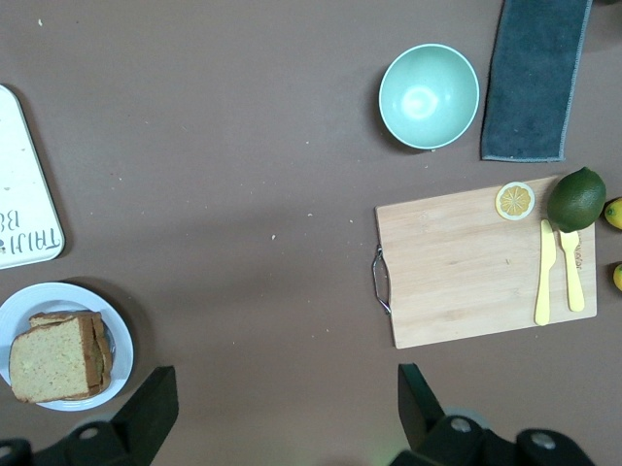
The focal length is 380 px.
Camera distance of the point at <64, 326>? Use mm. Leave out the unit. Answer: 552
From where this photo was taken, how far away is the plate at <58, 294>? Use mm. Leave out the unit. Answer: 577
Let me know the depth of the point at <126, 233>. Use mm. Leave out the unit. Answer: 587
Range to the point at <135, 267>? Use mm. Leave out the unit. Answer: 598
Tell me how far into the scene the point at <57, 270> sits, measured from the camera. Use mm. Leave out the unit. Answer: 600
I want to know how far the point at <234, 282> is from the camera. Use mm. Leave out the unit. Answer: 603
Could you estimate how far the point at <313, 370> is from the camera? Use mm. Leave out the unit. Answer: 633
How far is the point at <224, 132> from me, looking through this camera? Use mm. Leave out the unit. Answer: 557
